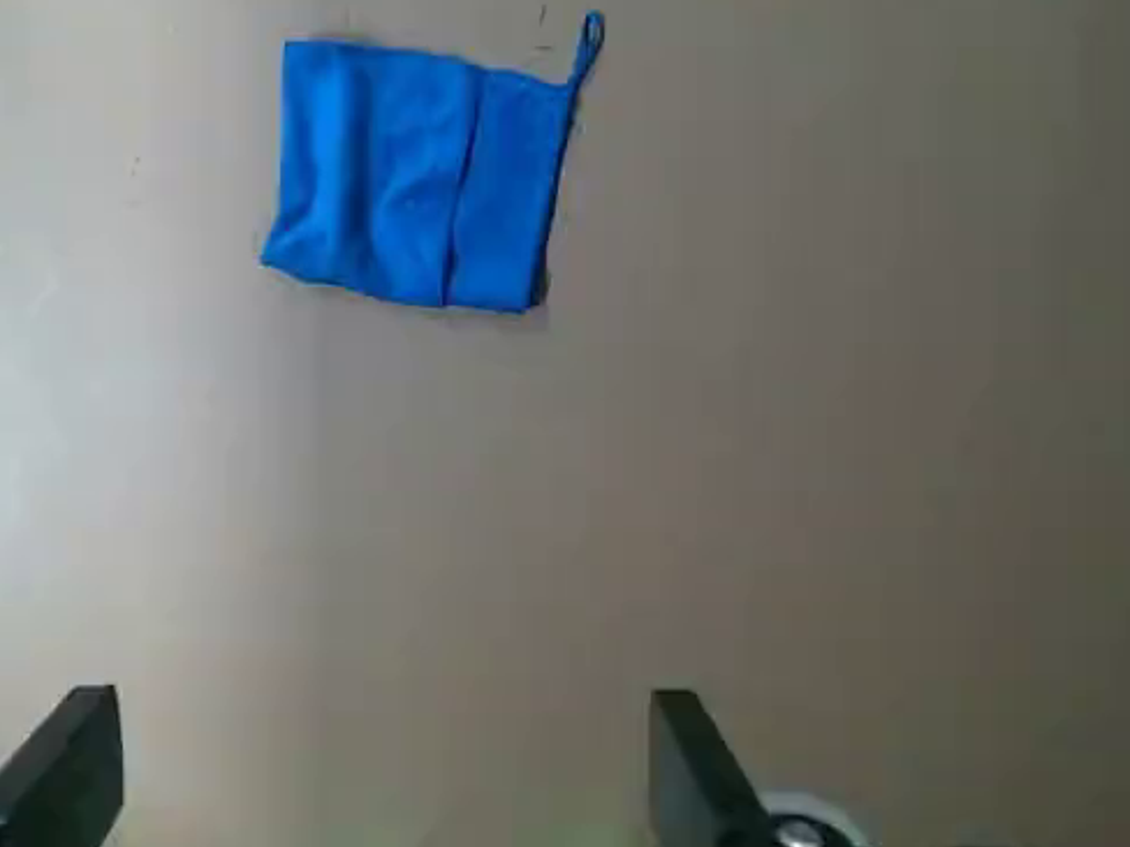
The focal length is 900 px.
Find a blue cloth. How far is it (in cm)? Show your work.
Pixel: (420, 177)
Edge pixels: (282, 135), (558, 165)
Span in pixels = √((558 − 282)² + (165 − 135)²) = 278 px
True span ≈ 17.0 cm
Depth = focal length × true span ÷ span in pixels = 900 × 17.0 ÷ 278 = 55.0 cm
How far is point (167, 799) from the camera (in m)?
0.639
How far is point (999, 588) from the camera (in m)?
0.592
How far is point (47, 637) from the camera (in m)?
0.620
